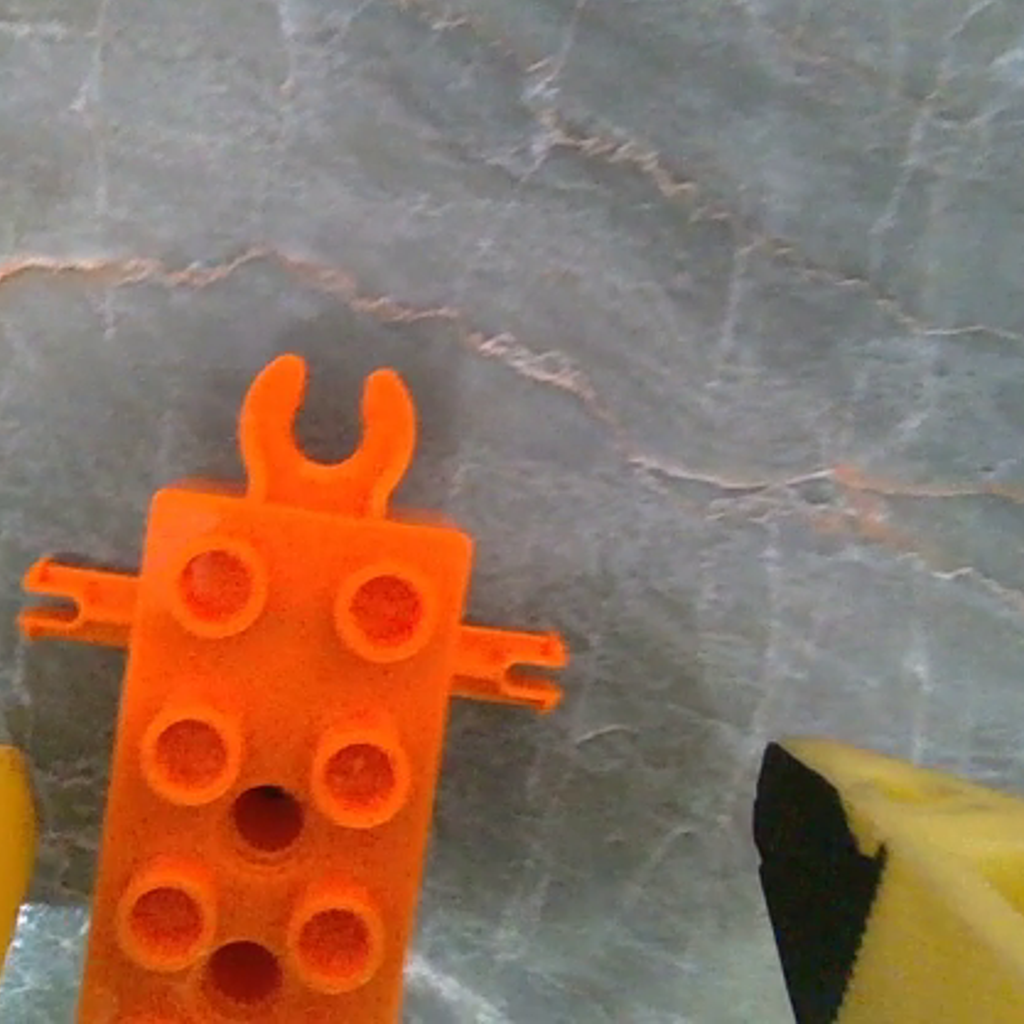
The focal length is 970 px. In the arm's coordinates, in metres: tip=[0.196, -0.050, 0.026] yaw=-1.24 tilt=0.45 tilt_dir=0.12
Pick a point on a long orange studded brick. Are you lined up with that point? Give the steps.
Long orange studded brick: pixel (276, 757)
Where the gripper would land: (383, 794)
Offset right in the image ≈ -0.010 m
Offset up in the image ≈ 0.005 m
Image right, in the arm's axes = (cos(yaw), sin(yaw)) = (cos(-1.24), sin(-1.24)) = (0.325, -0.946)
Image up, in the arm's axes = (-sin(yaw), cos(yaw)) = (0.946, 0.325)
Move = offset right · image right + offset up · image up = -0.010 · (0.325, -0.946) + 0.005 · (0.946, 0.325) = (0.001, 0.011) m
New position = tip + move = (0.196, -0.050) + (0.001, 0.011) = (0.197, -0.039) m
Distance to move = √(0.001² + 0.011²) = 0.011 m
Lined up (within 0.02 m)? 0.011 < 0.02, so yes
